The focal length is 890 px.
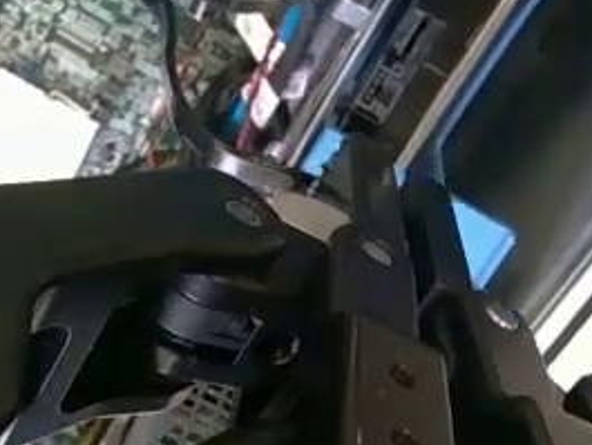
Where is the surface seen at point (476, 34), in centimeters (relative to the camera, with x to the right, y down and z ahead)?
(3.9, -4.1, 19.0)

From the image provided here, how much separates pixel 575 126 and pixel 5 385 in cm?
21.1

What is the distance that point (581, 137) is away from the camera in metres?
0.24

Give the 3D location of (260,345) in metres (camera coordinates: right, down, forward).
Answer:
(-0.004, 0.015, 0.112)

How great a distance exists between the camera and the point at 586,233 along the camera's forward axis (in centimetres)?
20.6

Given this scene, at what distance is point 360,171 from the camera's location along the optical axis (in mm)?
144

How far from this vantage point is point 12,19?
0.34 m

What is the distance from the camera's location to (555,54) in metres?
0.30

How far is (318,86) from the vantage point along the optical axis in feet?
0.69

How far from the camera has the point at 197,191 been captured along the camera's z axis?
4.47 inches

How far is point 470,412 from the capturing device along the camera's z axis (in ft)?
0.36

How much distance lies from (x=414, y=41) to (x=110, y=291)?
116mm

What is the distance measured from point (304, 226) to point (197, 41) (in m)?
0.22

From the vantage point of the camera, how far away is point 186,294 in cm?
10.5

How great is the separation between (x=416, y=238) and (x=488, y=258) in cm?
6.7

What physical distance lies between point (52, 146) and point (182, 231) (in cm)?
26.1

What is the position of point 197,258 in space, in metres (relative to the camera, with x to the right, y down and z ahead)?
(-0.011, 0.004, 0.103)

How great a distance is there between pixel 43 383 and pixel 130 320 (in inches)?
0.58
